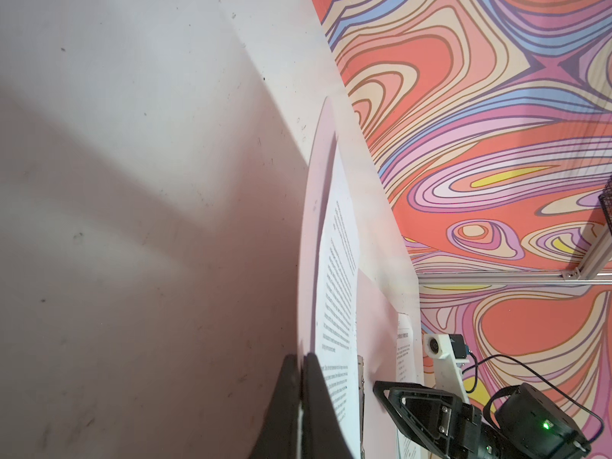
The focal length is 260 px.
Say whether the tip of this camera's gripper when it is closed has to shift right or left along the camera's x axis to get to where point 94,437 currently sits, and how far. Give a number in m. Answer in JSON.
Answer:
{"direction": "left", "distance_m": 0.071}

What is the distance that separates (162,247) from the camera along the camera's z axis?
0.118 meters

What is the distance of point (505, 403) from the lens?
1.163 feet

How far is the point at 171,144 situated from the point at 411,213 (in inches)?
26.63

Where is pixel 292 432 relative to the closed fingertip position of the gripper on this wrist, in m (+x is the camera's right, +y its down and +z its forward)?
(0.001, -0.003, -0.032)

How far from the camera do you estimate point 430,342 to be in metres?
0.406

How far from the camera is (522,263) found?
829mm

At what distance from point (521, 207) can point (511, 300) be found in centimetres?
36.4

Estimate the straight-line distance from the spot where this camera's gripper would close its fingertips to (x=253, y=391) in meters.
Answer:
0.086

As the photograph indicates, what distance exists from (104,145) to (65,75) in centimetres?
2.5

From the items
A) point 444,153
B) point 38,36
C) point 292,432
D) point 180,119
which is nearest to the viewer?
point 292,432

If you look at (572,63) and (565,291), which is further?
(565,291)

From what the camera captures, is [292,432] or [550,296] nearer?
[292,432]

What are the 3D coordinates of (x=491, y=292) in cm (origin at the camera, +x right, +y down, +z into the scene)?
(61.6, 19.5, 88.4)

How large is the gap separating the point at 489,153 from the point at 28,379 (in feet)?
2.173

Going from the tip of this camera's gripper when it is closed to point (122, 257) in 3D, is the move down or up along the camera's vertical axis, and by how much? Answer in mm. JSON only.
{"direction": "up", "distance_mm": 38}

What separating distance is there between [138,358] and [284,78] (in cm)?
22.9

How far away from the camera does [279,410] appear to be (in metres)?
0.068

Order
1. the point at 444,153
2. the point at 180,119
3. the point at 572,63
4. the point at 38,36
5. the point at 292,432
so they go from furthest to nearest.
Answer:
the point at 444,153 → the point at 572,63 → the point at 180,119 → the point at 38,36 → the point at 292,432

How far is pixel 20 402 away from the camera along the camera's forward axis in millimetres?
75

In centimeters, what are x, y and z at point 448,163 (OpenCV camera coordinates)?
(30.3, -13.1, 55.8)

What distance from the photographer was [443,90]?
0.434 meters

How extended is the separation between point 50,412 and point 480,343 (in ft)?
3.345

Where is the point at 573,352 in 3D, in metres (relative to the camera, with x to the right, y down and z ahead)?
(0.726, 0.311, 0.733)

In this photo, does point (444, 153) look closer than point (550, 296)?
Yes

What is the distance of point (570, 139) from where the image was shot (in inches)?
18.88

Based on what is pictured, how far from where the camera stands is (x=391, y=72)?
42.0cm
